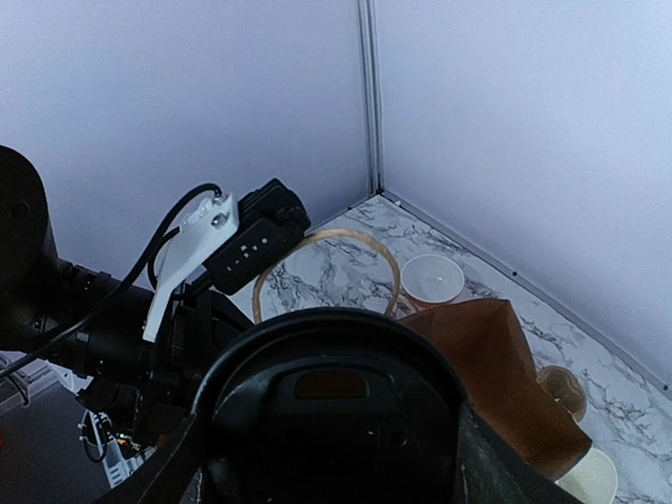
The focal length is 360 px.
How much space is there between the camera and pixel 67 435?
1.658 feet

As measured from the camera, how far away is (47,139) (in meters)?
0.448

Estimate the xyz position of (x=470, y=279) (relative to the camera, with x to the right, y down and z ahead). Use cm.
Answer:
(28.7, 6.2, 68.7)

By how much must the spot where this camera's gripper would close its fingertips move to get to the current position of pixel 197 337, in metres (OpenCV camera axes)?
(-0.065, -0.008, 0.074)

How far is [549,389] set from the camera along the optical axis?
468mm

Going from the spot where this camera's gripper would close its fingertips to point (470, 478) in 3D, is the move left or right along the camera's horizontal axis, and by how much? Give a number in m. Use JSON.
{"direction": "right", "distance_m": 0.034}

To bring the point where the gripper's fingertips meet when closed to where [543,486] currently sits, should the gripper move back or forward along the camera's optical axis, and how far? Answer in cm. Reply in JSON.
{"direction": "back", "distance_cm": 4.1}

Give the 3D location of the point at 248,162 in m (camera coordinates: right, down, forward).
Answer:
(-0.163, -0.178, 0.720)

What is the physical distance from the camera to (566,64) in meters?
0.402

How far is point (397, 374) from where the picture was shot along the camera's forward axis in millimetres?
90

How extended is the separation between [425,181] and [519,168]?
260 millimetres

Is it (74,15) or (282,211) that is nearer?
(282,211)

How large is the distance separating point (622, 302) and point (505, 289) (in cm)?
23.9

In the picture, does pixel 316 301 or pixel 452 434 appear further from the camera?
pixel 316 301

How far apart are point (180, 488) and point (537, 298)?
72.1 cm

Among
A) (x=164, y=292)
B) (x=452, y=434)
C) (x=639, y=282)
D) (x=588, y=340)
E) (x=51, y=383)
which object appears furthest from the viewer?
(x=51, y=383)

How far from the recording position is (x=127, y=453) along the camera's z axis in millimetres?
480

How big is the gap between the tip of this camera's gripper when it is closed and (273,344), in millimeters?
30

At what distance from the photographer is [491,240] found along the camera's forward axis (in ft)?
2.372

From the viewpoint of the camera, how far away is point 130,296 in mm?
169

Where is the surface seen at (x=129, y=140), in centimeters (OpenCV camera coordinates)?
(-34.2, -18.8, 54.5)

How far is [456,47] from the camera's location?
1.809 ft

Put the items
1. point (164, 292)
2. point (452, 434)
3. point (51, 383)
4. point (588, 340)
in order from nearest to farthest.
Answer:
point (452, 434), point (164, 292), point (588, 340), point (51, 383)

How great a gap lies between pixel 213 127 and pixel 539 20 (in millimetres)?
587

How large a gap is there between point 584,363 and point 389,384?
631 mm

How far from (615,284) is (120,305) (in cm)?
69.4

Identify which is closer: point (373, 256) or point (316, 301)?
point (316, 301)
